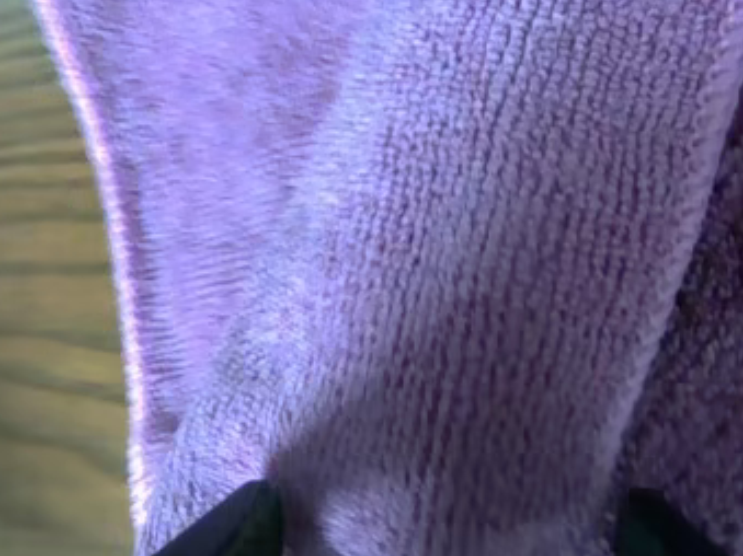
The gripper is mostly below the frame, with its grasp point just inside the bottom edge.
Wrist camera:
fingertip offset to the purple cloth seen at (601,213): right: 2.1 centimeters, up: 4.0 centimeters and forward: 1.9 centimeters
